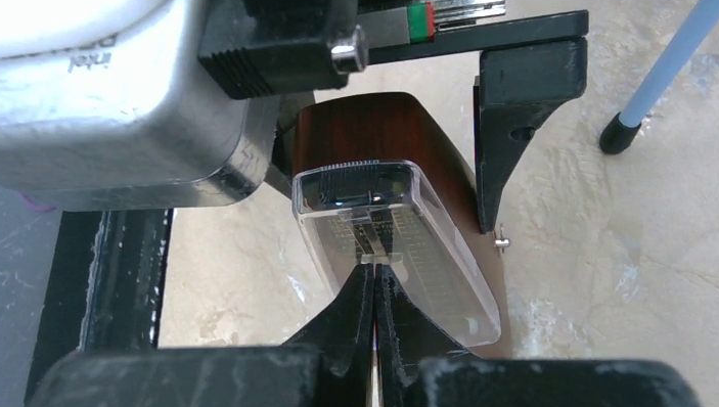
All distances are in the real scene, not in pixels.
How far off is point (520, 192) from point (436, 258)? 18 centimetres
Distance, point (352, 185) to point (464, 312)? 9 centimetres
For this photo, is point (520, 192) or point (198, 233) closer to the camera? point (520, 192)
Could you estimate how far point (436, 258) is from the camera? 15 centimetres
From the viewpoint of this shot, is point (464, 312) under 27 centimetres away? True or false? true
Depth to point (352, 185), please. 13 centimetres
